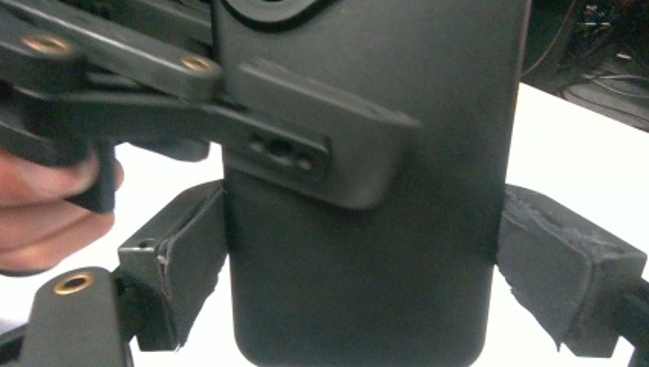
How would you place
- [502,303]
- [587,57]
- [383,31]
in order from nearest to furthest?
[383,31] < [502,303] < [587,57]

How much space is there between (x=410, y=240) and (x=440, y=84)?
3.6 cm

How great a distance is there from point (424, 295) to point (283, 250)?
37 mm

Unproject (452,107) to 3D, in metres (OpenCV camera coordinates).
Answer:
(0.029, -0.017, 0.074)

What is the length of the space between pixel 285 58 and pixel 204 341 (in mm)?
200

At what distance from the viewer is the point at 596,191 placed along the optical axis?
10.99 inches

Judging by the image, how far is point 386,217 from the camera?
0.078 metres

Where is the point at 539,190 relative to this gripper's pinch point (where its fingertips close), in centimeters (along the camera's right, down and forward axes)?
(17.7, 0.0, 17.2)

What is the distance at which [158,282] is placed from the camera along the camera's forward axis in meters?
0.062

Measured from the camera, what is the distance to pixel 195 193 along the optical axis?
0.267 feet

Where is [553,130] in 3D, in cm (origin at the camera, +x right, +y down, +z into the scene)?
(23.8, -5.4, 34.3)

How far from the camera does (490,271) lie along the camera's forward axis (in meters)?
0.085

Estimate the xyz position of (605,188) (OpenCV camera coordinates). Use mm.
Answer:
(240, 5, 281)

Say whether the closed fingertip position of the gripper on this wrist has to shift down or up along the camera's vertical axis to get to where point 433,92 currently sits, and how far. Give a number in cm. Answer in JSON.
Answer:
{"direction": "up", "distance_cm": 2.6}

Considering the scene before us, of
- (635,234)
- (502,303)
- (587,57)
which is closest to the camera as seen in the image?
(502,303)

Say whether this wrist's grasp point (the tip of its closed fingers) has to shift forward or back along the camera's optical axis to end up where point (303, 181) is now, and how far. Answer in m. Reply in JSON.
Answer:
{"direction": "back", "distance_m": 0.032}

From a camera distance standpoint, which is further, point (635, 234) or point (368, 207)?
point (635, 234)

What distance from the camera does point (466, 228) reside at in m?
0.081

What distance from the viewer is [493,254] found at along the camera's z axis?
0.084 metres

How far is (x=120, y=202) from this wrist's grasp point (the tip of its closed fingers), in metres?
0.276

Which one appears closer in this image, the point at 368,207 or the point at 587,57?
the point at 368,207

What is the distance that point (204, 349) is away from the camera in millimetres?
208

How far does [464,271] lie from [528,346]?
0.533ft

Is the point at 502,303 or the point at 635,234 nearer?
the point at 502,303

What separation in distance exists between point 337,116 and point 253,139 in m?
0.020

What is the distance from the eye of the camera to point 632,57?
1.545 metres

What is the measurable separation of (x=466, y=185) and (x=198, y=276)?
2.55 inches
